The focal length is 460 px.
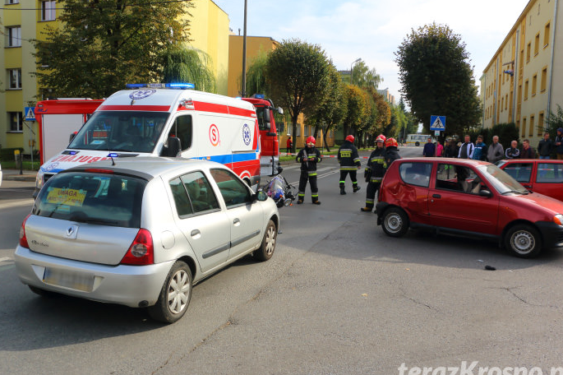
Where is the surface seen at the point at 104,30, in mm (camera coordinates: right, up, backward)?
(-8111, 7223, -21066)

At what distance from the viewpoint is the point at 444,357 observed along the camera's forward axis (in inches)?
148

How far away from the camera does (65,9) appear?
2105cm

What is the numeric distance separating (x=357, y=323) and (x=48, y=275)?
2902mm

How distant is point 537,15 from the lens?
3108cm

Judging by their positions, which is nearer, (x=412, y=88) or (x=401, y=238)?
(x=401, y=238)

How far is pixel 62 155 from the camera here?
26.2 feet

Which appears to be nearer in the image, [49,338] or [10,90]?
[49,338]

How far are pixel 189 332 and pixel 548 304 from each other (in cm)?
389

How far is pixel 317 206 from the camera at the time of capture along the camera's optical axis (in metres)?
12.3

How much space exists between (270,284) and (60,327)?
238 cm

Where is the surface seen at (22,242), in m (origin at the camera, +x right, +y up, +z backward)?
(-2.48, -0.52, -4.38)

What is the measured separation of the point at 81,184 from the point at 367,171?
8.52 meters

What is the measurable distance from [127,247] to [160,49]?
20826 millimetres

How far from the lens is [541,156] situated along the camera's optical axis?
1643 centimetres

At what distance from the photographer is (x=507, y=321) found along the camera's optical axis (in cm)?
457

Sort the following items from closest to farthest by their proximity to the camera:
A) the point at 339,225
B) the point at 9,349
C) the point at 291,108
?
the point at 9,349 < the point at 339,225 < the point at 291,108

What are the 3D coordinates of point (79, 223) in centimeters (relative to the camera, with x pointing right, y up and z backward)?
(-184, -32, -416)

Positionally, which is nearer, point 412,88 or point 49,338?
point 49,338

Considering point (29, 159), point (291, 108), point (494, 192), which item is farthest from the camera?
point (291, 108)

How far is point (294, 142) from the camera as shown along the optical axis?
130 feet

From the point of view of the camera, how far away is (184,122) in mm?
8638

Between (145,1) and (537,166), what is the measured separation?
17854mm
